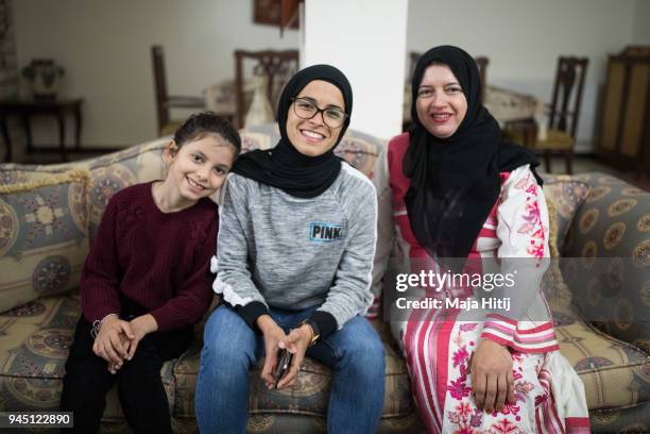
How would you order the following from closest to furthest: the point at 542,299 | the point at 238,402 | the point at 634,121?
the point at 238,402
the point at 542,299
the point at 634,121

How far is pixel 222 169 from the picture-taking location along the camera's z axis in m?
1.53

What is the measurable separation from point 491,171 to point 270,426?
2.78ft

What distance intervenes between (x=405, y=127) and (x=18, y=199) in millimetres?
3292

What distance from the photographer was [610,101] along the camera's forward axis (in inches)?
221

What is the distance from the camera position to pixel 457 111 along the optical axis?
5.01ft

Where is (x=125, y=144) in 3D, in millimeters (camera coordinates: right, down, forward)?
(-1904, -696, 5645)

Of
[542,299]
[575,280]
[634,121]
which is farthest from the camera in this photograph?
[634,121]

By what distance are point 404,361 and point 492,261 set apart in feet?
1.17

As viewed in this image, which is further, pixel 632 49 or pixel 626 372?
pixel 632 49

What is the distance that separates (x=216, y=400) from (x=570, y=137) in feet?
12.6

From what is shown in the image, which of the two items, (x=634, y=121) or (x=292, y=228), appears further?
(x=634, y=121)

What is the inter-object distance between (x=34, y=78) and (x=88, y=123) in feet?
2.22

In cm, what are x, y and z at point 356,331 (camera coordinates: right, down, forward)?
(8, 28, 144)

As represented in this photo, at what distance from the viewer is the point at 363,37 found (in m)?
2.08

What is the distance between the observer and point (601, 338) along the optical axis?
1634mm

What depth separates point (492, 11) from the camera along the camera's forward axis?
567cm

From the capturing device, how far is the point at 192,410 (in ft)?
4.67

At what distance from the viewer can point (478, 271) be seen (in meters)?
1.59

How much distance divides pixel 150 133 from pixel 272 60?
2.35 m

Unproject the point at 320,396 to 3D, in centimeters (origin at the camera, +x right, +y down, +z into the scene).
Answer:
(-1, 43, 143)

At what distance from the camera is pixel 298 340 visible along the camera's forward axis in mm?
1310

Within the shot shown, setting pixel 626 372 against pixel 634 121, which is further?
pixel 634 121
